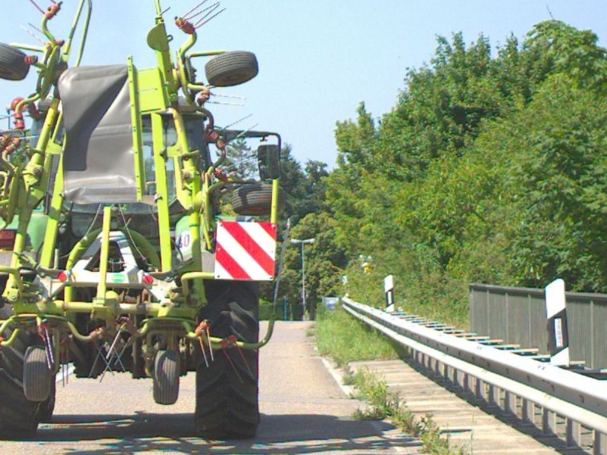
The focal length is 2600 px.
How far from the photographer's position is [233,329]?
18.2 meters

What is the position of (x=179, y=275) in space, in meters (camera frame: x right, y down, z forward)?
(-0.94, 0.36, 19.54)

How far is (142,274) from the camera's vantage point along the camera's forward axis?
1879 cm

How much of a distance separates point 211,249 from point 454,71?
136 feet

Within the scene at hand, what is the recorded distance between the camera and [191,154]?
18899 millimetres

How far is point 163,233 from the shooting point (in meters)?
20.5

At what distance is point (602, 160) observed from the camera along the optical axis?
85.7ft

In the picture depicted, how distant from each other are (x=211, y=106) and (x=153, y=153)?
114 cm

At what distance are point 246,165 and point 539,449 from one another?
2.97 metres

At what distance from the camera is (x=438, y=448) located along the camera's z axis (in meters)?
20.2

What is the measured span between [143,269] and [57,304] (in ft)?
2.42

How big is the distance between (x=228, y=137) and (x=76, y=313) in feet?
5.68

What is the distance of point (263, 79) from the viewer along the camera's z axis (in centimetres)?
1923

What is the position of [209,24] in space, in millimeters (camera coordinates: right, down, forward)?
(-675, -1451, 18703)

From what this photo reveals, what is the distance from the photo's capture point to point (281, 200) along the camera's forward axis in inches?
731

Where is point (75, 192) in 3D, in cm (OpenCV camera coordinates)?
(-165, -25, 1876)

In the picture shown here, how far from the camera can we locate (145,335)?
66.9 ft
